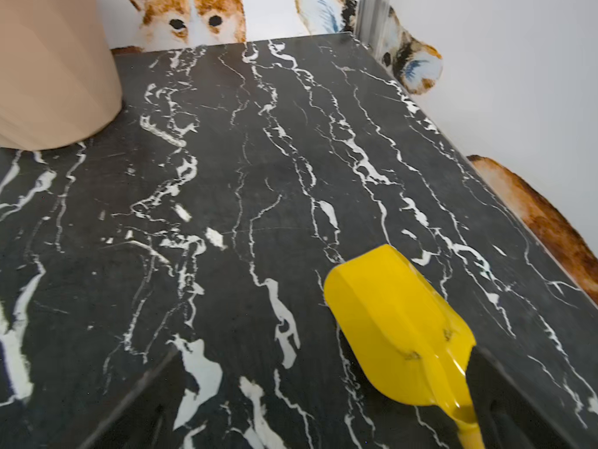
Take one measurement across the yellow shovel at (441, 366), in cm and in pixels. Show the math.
Real size ≈ 5.2 cm
Edges: (400, 401), (474, 338)
Size in pixels = √((474 − 400)² + (401 − 338)²) = 97 px
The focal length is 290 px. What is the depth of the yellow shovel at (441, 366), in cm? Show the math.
Depth = focal length × real size / size in pixels = 290 × 5.2 / 97 = 15.5 cm
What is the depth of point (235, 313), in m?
0.18
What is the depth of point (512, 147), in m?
0.30
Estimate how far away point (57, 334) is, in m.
0.17
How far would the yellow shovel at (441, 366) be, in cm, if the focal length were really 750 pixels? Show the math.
Depth = focal length × real size / size in pixels = 750 × 5.2 / 97 = 40.2 cm
